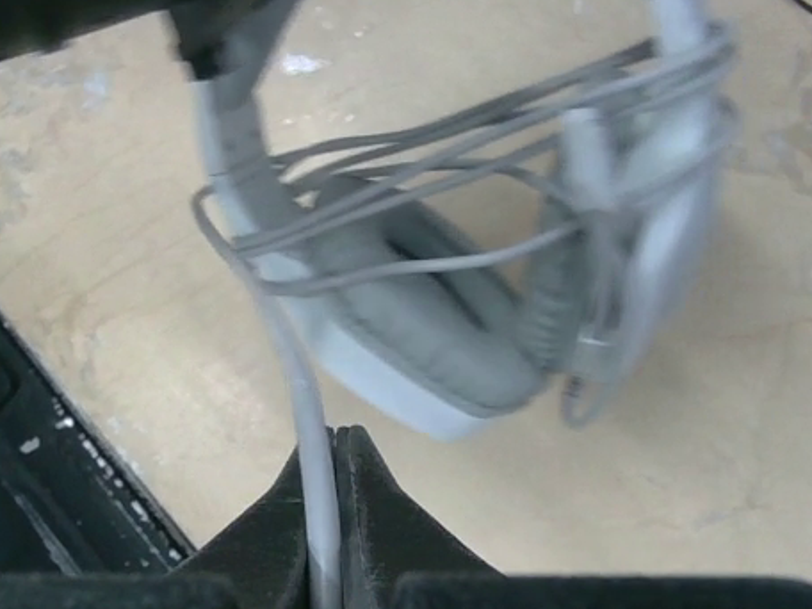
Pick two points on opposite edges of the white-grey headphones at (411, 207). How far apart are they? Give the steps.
Physical size ~ 16.5 cm
Endpoints: (232, 242), (724, 146)
Apparent size = sqrt((724 - 232)**2 + (242 - 146)**2) = 501 px
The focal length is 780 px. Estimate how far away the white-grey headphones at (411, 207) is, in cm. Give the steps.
Distance = focal length * physical size / apparent size = 780 * 16.5 / 501 = 25.7 cm
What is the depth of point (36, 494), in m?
0.50
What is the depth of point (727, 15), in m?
0.40
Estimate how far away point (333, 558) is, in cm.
8.4
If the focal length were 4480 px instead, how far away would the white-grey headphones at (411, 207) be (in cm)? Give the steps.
Distance = focal length * physical size / apparent size = 4480 * 16.5 / 501 = 147.5 cm
